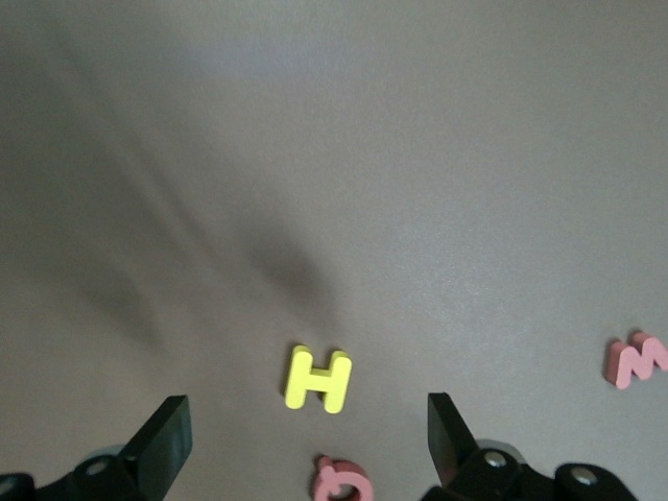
> What lateral offset do the fingertips have to make up to be aligned with the small pinkish-red foam letter located at x=637, y=359? Measure in m. Number only. Count right as positive.
0.184
> What's the along-axis gap between the gripper tips and the small pinkish-red foam letter located at x=637, y=359? Measure in m. Number only.
0.063
